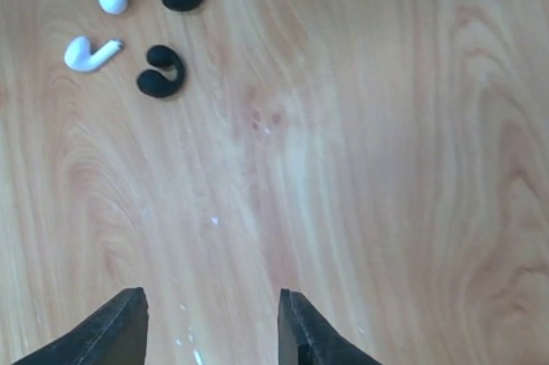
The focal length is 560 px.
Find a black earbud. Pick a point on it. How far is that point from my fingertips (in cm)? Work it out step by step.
Where the fingertips would meet: at (204, 304), depth ≈ 14.9 cm
Black earbud: at (158, 87), depth ≈ 28.5 cm
Ahead = object depth - fingertip depth = 28.5 - 14.9 = 13.6 cm
Right of the fingertips ≈ -2.9 cm
Down from the fingertips ≈ -9.4 cm
Total distance = √(ahead² + right² + down²) = √(13.6² + (-2.9)² + (-9.4)²) = 16.8 cm
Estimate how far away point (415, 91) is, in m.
0.250
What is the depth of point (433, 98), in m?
0.247
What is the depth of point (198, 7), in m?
0.288
